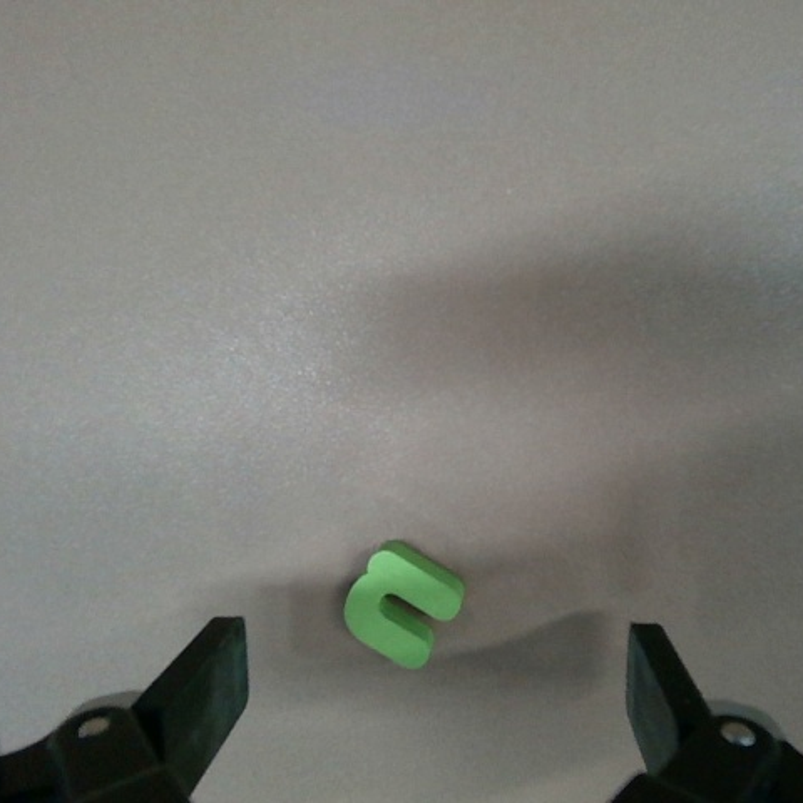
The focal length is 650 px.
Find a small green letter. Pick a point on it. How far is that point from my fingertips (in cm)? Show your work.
Where the fingertips would meet: at (438, 654), depth ≈ 16.4 cm
Small green letter: at (400, 572), depth ≈ 15.2 cm
Ahead = object depth - fingertip depth = 15.2 - 16.4 = -1.2 cm
Right of the fingertips ≈ -0.8 cm
Down from the fingertips ≈ -2.4 cm
Total distance = sqrt(ahead^2 + right^2 + down^2) = sqrt((-1.2)^2 + (-0.8)^2 + (-2.4)^2) = 2.8 cm
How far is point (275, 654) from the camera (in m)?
0.163
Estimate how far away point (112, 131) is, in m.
0.152
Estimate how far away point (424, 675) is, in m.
0.162
